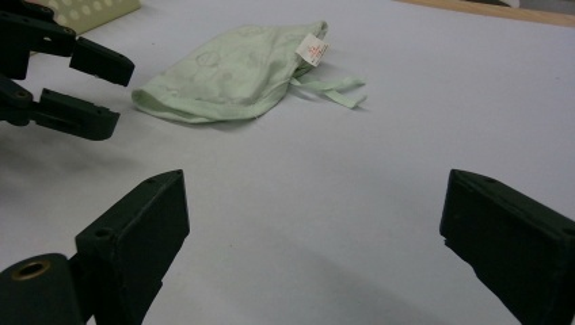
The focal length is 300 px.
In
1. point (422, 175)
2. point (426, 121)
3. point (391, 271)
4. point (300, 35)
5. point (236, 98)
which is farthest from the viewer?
point (300, 35)

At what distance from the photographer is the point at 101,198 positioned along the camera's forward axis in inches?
7.20

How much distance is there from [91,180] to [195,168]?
69mm

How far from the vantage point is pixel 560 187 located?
16.7 centimetres

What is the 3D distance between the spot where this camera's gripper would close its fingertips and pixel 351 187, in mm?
72

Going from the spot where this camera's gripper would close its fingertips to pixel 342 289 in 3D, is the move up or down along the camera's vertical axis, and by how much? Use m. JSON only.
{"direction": "down", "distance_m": 0.053}

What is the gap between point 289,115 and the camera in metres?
0.225

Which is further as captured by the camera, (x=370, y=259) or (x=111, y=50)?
(x=111, y=50)

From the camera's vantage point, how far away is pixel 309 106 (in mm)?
232

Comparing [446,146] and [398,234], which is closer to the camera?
[398,234]

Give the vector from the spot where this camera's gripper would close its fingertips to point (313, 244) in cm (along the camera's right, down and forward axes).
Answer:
(0.5, 3.6, 4.1)

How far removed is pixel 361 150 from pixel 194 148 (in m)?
0.115

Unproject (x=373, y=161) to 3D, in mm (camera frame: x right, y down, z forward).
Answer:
(56, 0, 189)

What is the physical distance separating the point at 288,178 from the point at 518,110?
17.7cm

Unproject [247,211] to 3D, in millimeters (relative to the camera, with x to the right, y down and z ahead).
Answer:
(-23, 29, 170)

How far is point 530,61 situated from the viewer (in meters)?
0.255

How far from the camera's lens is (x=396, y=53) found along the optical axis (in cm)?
27.7

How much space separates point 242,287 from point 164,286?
0.125ft

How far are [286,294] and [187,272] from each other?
5.1cm

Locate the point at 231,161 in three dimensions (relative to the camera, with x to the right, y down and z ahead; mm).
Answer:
(-37, 0, 197)

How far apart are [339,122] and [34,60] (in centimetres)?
33.5

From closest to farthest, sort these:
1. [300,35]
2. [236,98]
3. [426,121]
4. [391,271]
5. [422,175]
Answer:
[391,271], [422,175], [426,121], [236,98], [300,35]

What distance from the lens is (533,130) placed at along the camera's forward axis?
19.8 cm

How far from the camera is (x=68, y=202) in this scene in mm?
182

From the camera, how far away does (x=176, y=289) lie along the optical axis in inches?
5.61

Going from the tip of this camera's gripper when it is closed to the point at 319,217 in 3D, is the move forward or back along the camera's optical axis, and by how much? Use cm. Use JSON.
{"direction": "forward", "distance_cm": 5.2}

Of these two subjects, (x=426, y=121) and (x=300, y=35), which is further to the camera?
(x=300, y=35)
